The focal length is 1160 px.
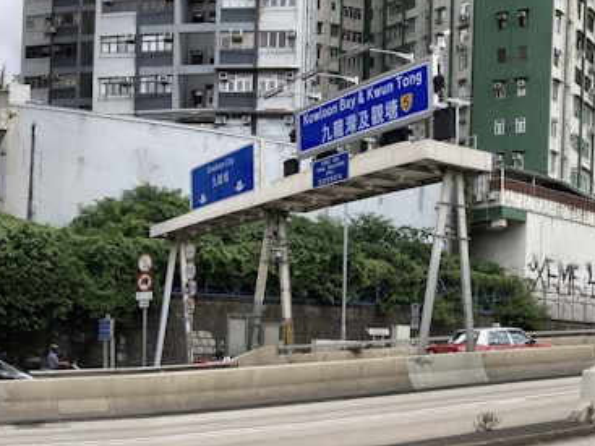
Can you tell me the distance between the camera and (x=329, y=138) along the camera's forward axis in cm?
2949

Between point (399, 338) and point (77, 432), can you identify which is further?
point (399, 338)

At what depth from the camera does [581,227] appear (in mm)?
72772

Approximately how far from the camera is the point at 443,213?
27.8 metres

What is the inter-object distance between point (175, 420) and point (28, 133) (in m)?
34.8

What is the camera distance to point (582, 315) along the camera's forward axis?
229 ft

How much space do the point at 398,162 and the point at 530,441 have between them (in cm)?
1170

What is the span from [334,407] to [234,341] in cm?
2704

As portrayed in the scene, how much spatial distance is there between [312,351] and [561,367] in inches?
296

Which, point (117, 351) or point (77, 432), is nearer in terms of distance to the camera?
point (77, 432)

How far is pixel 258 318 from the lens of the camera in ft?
114

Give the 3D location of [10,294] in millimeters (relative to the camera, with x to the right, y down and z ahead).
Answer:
(-10636, 2655, 42159)

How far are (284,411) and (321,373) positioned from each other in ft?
8.09

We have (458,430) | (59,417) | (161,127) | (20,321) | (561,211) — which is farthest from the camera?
(561,211)

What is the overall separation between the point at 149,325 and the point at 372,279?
12888 millimetres

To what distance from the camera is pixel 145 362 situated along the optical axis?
42065mm

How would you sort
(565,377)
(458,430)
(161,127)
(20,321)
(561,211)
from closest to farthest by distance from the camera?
(458,430) → (565,377) → (20,321) → (161,127) → (561,211)

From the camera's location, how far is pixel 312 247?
181 ft

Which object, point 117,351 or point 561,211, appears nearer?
point 117,351

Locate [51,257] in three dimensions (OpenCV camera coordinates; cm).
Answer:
(-928, 129, 4304)

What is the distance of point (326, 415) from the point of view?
2145 centimetres

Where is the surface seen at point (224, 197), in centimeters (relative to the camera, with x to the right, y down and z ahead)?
(-221, -78, 3493)

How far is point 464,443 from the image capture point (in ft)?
49.6
